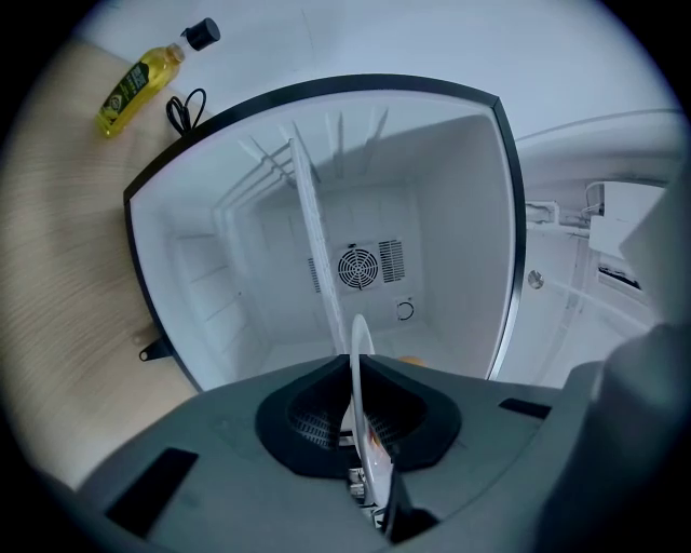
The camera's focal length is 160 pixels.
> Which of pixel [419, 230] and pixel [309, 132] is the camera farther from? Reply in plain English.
It's pixel [419, 230].
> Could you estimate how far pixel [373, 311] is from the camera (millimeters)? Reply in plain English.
I'd say 343mm.
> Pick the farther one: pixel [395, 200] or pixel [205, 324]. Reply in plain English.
Pixel [395, 200], it's more distant.
